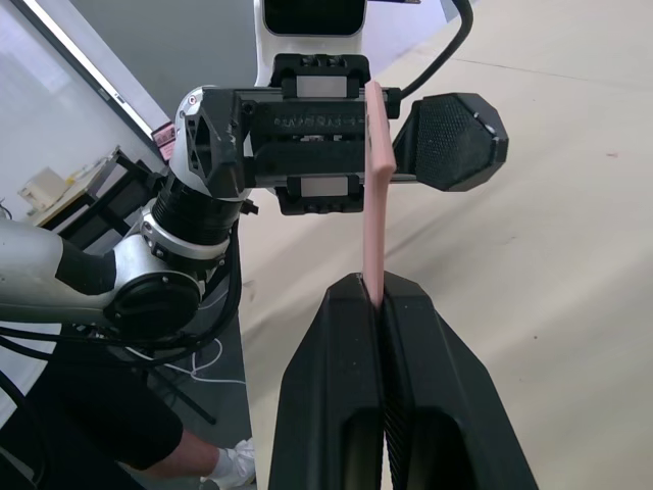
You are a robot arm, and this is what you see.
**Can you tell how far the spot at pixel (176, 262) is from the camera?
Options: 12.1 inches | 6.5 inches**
12.1 inches

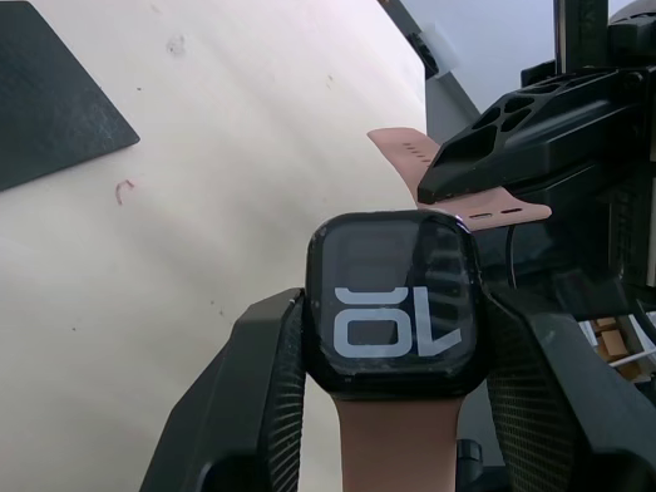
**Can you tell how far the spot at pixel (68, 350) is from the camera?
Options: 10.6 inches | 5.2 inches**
5.2 inches

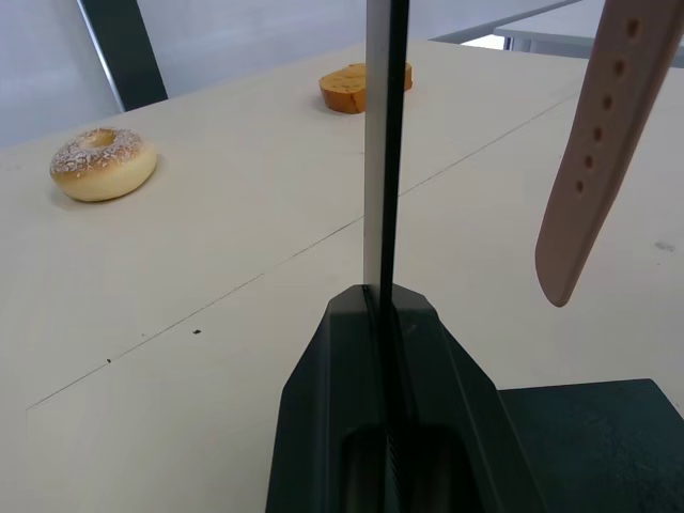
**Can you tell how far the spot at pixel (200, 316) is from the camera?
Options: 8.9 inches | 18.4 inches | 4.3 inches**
8.9 inches

